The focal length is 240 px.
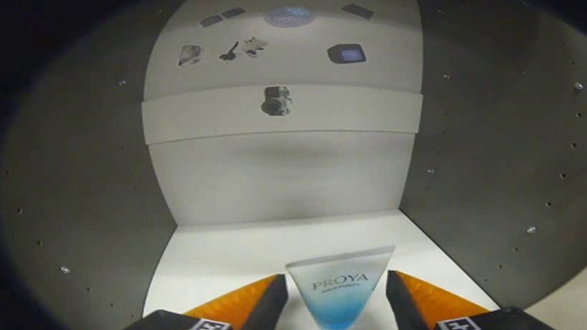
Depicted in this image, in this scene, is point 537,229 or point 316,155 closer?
point 537,229

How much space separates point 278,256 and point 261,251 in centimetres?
2.4

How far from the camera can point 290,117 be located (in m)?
0.293

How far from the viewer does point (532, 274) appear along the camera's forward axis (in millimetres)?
96

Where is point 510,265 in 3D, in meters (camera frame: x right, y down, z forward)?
(0.194, 0.098, 0.125)

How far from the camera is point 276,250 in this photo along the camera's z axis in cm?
27.8

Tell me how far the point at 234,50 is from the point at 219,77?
0.142 ft

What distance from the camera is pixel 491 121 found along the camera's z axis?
16.2cm

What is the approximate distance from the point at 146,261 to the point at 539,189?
418 mm

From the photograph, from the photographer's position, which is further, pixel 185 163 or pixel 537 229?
pixel 185 163

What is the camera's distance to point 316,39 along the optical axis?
260 millimetres

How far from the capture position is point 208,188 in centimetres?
32.2

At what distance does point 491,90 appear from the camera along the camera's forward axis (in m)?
0.155

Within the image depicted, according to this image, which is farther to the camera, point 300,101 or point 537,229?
point 300,101

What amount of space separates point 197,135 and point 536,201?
373 mm

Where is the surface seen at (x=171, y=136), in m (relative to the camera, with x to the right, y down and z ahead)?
(-0.167, -0.050, 0.290)

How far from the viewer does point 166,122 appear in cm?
28.2

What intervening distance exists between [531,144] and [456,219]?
142 millimetres

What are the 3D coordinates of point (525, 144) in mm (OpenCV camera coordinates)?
(185, -31, 124)

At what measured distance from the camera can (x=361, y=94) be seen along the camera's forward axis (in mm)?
285

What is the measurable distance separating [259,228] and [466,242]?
0.273 metres

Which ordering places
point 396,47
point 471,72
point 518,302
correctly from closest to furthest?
point 518,302 → point 471,72 → point 396,47

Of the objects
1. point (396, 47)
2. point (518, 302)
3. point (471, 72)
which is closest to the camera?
point (518, 302)
